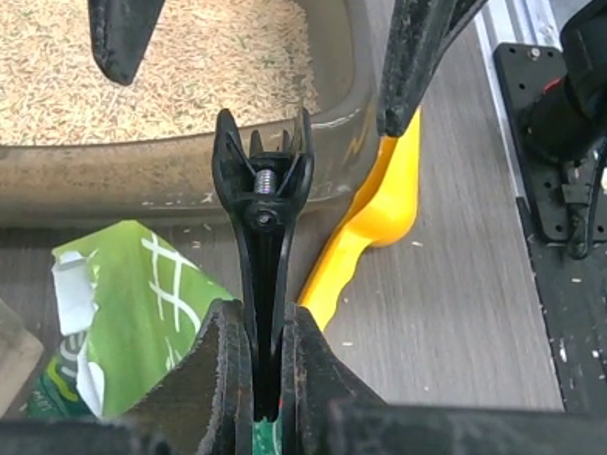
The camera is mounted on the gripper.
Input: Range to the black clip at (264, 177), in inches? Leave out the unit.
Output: 5.5
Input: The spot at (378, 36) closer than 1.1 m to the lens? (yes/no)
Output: Yes
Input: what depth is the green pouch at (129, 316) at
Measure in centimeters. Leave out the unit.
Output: 22.3
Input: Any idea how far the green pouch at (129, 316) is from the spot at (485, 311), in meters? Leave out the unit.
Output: 0.321
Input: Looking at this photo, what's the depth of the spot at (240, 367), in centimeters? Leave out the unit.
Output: 10.0
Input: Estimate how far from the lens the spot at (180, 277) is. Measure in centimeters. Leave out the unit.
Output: 25.5
